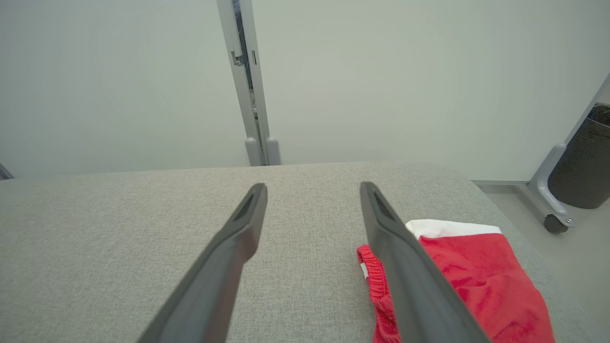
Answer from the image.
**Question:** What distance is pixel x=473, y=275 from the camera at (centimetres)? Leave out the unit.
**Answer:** 22.8

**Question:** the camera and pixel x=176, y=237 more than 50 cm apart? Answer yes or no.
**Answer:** No.

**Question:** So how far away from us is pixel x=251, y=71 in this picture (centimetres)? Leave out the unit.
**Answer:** 66.1

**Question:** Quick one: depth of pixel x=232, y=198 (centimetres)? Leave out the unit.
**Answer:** 36.9

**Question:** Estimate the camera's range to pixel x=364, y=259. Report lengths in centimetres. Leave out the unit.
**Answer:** 24.4

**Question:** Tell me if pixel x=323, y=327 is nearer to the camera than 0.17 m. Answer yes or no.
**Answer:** No.

